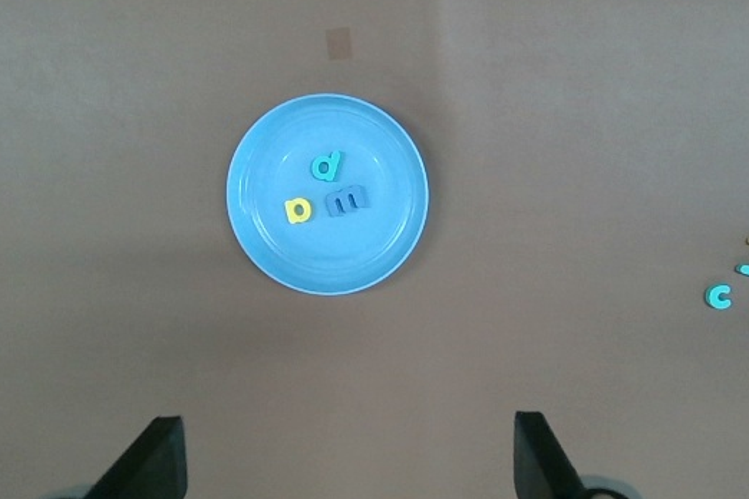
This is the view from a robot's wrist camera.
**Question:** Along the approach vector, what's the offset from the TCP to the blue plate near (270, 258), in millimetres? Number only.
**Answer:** 402

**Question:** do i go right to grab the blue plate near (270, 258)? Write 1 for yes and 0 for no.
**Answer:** 0

